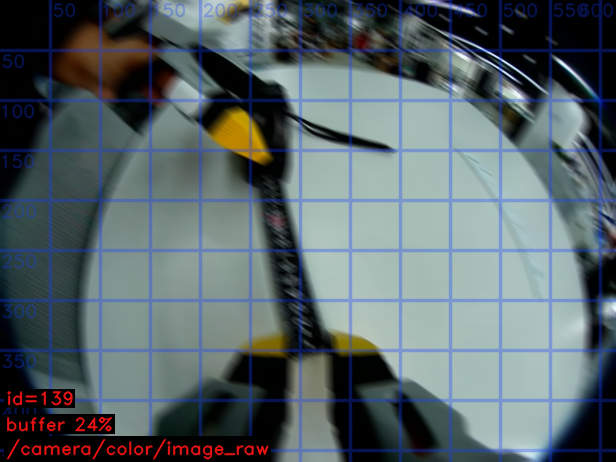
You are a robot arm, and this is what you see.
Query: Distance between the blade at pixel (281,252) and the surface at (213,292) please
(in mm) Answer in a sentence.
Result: A string stretched from the blade at pixel (281,252) to the surface at (213,292) would measure 60 millimetres.
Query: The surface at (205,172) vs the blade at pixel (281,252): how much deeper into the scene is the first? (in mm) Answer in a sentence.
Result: The extra depth of the surface at (205,172) over the blade at pixel (281,252) is 51 millimetres.
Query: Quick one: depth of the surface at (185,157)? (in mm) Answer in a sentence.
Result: As far as I can tell, the surface at (185,157) is 207 millimetres from the camera.
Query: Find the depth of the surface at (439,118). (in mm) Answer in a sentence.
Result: The estimated depth of the surface at (439,118) from the camera is 331 millimetres.
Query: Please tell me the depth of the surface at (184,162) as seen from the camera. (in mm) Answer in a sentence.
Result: The surface at (184,162) has a depth from the camera of 203 millimetres.
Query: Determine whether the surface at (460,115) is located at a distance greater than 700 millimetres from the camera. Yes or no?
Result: No
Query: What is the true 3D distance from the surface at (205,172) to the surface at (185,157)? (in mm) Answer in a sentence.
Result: Going straight from the surface at (205,172) to the surface at (185,157) covers 55 millimetres.
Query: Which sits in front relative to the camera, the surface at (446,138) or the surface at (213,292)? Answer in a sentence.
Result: Out of the surface at (446,138) and the surface at (213,292), closest to the camera is the surface at (213,292).
